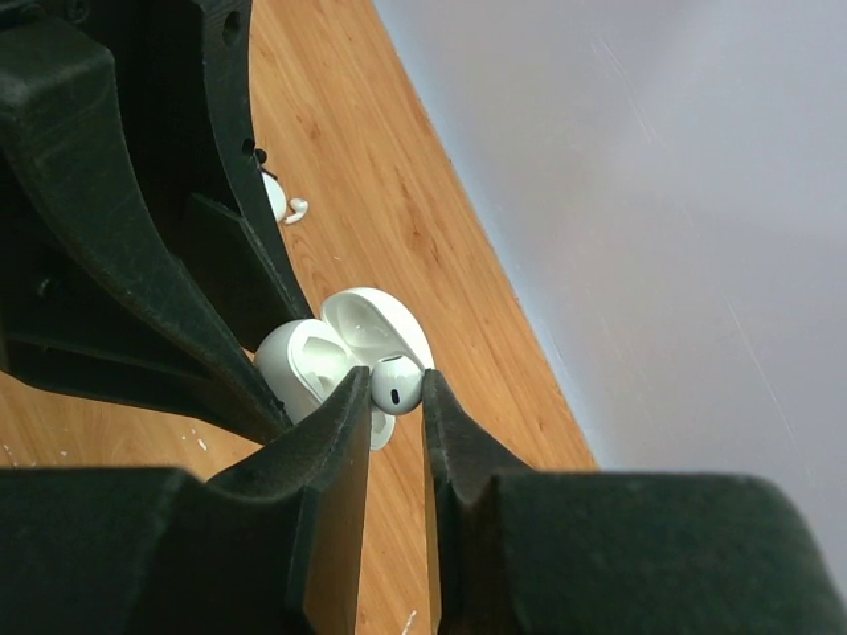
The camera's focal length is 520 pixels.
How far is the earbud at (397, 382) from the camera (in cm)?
14.3
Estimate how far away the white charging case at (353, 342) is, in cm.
15.0
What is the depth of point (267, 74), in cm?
51.4
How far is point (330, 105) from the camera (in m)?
0.57
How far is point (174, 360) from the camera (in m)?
0.14
